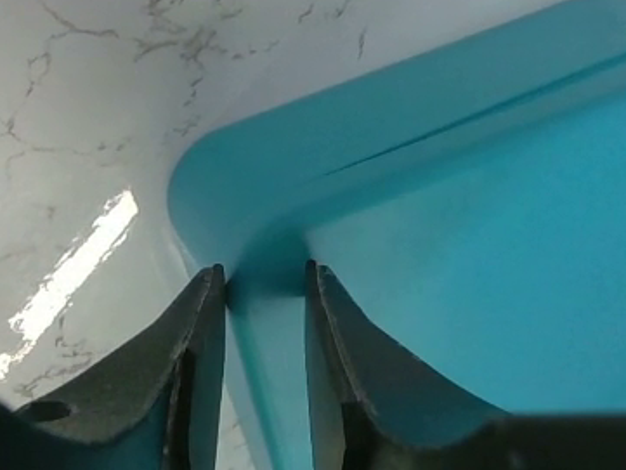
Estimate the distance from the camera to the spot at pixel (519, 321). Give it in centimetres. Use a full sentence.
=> The spot at pixel (519, 321) sits 18.6 centimetres from the camera.
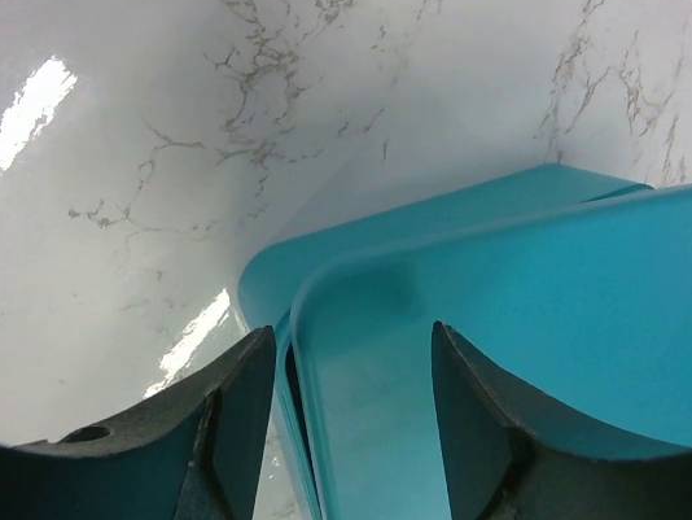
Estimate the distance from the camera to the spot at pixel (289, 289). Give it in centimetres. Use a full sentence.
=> The spot at pixel (289, 289) sits 17.3 centimetres from the camera.
